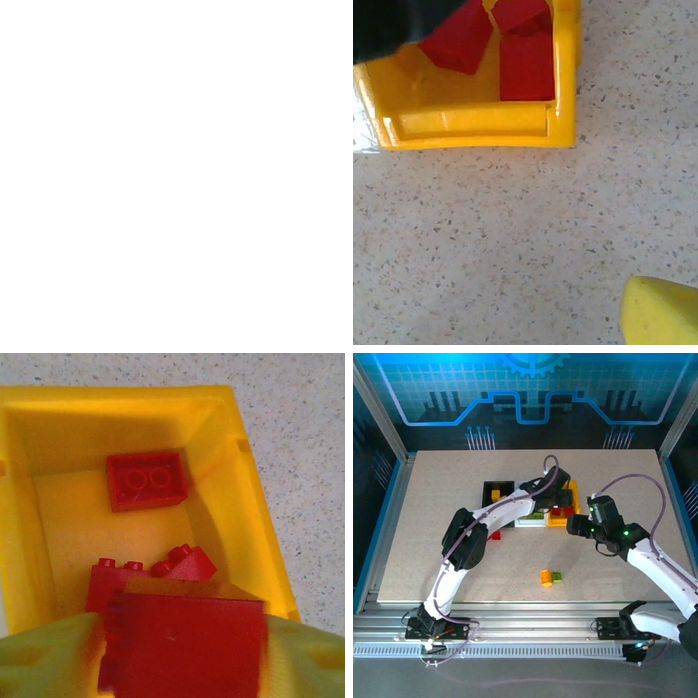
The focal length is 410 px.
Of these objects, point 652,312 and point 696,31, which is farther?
point 696,31

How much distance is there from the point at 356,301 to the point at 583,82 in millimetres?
209

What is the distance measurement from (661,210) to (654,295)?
0.567 feet

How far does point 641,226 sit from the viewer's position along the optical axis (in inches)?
9.80

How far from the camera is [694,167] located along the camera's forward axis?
25.0 centimetres

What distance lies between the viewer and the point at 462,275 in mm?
259

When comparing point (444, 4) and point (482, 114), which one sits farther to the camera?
point (482, 114)

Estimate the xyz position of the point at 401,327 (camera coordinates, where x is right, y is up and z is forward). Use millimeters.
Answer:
(-79, -99, 258)

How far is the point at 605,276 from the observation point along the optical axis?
0.247 metres

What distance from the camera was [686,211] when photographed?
247 mm

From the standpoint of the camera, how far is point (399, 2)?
0.096 metres

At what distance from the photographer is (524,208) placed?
26.1 centimetres

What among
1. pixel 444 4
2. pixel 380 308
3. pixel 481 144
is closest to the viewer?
pixel 444 4

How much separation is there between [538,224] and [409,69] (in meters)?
0.133

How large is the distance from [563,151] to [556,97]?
0.178 ft

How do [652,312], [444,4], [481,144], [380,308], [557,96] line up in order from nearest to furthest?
[652,312] → [444,4] → [557,96] → [481,144] → [380,308]

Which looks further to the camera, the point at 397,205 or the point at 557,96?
the point at 397,205

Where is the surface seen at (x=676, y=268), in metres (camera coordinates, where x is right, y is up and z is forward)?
(0.082, -0.052, 0.242)

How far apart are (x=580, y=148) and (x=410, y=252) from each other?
12.8cm

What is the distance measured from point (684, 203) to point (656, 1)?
0.130 metres

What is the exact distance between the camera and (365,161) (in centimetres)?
28.4

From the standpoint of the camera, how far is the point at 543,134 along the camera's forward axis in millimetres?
233

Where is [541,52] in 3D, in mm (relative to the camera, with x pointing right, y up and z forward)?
(9, 70, 239)
